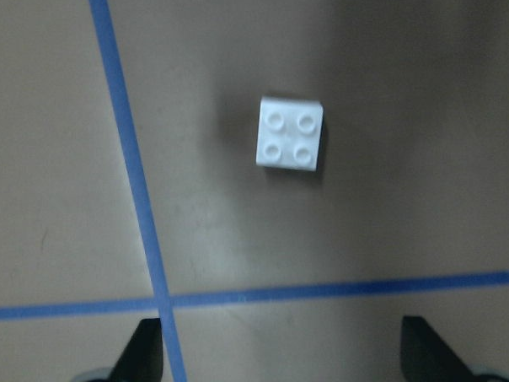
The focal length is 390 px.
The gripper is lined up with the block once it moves 0.2in to the right and 3.2in up.
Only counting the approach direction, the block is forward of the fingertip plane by 2.1in.
